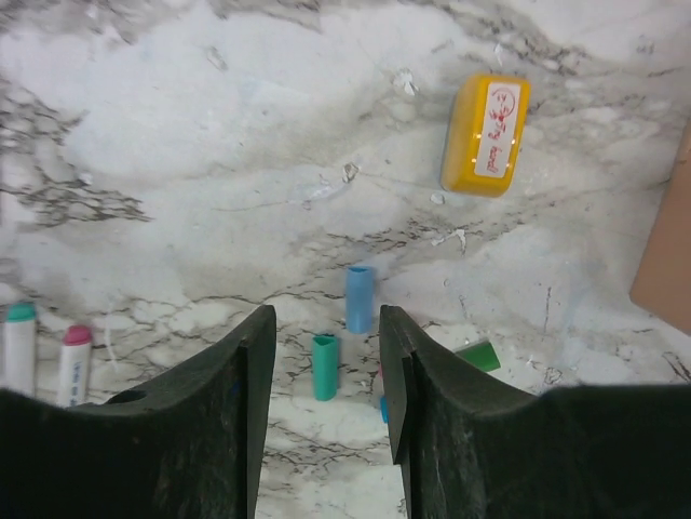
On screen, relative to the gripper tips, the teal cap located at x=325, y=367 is lower.
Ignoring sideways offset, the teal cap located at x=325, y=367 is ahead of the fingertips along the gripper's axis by 0.4 inches.
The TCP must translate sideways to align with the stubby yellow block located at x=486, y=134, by 2.0 inches to the right.
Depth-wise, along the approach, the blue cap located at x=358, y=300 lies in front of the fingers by 1.2 inches.
